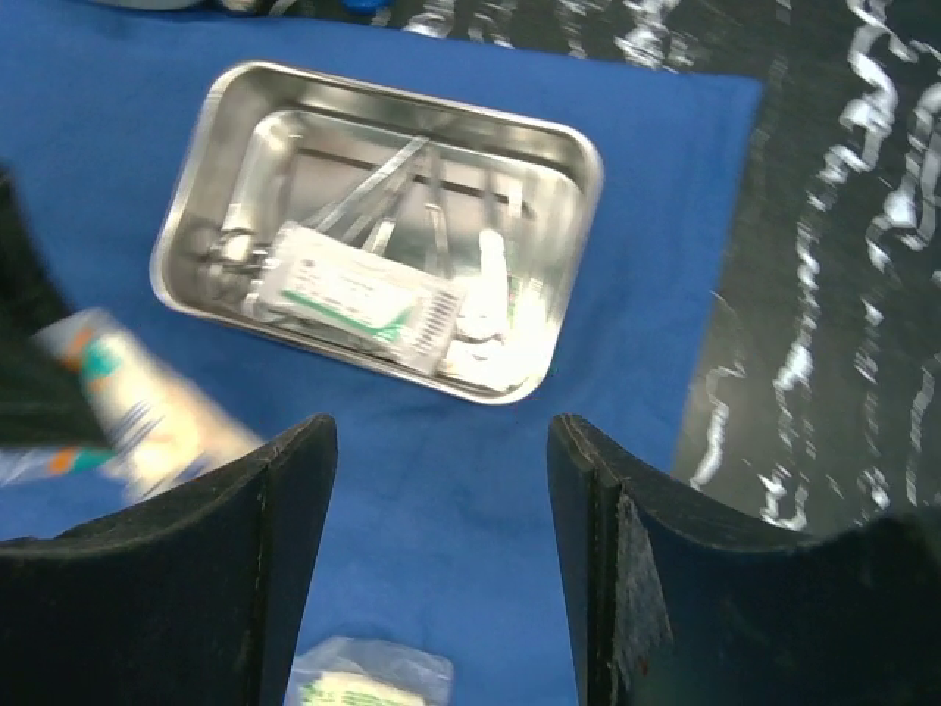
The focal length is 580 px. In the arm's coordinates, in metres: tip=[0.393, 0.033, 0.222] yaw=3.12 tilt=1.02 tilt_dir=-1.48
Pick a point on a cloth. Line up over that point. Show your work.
Cloth: at (438, 562)
Going straight down, the gripper lands at: (507, 429)
Gap right in the picture ≈ -0.041 m
Gap up in the picture ≈ -0.078 m
Picture right, in the arm's axes = (cos(yaw), sin(yaw)) = (cos(3.12), sin(3.12)) = (-1.000, 0.022)
Picture up, in the arm's axes = (-sin(yaw), cos(yaw)) = (-0.022, -1.000)
Move = gap right × picture right + gap up × picture up = -0.041 × (-1.000, 0.022) + (-0.078) × (-0.022, -1.000) = (0.043, 0.077) m
New position = tip + move = (0.393, 0.033) + (0.043, 0.077) = (0.436, 0.110) m
Distance to move = √(0.043² + 0.077²) = 0.088 m
Already lined up (within 0.02 m)? 0.088 ≥ 0.02, so no
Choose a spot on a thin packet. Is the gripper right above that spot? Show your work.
Thin packet: at (390, 305)
Going straight down, the gripper lands at: (507, 429)
Gap right in the picture ≈ -0.071 m
Gap up in the picture ≈ 0.075 m
Picture right, in the arm's axes = (cos(yaw), sin(yaw)) = (cos(3.12), sin(3.12)) = (-1.000, 0.022)
Picture up, in the arm's axes = (-sin(yaw), cos(yaw)) = (-0.022, -1.000)
Move = gap right × picture right + gap up × picture up = -0.071 × (-1.000, 0.022) + 0.075 × (-0.022, -1.000) = (0.069, -0.077) m
New position = tip + move = (0.393, 0.033) + (0.069, -0.077) = (0.462, -0.044) m
Distance to move = √(0.069² + (-0.077)²) = 0.103 m
Lined up (within 0.02 m)? 0.103 ≥ 0.02, so no
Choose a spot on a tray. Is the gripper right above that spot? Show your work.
Tray: at (288, 138)
Going straight down, the gripper lands at: (507, 429)
Gap right in the picture ≈ -0.145 m
Gap up in the picture ≈ 0.193 m
Picture right, in the arm's axes = (cos(yaw), sin(yaw)) = (cos(3.12), sin(3.12)) = (-1.000, 0.022)
Picture up, in the arm's axes = (-sin(yaw), cos(yaw)) = (-0.022, -1.000)
Move = gap right × picture right + gap up × picture up = -0.145 × (-1.000, 0.022) + 0.193 × (-0.022, -1.000) = (0.141, -0.196) m
New position = tip + move = (0.393, 0.033) + (0.141, -0.196) = (0.534, -0.163) m
Distance to move = √(0.141² + (-0.196)²) = 0.241 m
Lined up (within 0.02 m)? 0.241 ≥ 0.02, so no
